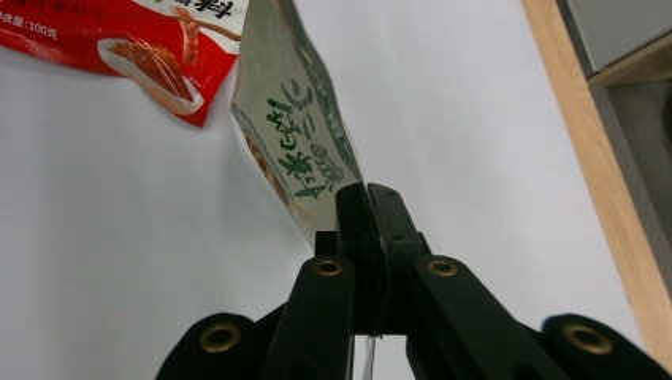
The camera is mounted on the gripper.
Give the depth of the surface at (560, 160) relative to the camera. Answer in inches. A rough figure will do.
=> 13 in
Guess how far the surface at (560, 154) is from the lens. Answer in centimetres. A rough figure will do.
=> 34 cm
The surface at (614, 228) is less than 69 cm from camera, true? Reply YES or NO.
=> YES
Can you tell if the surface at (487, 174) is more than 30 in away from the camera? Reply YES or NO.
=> NO
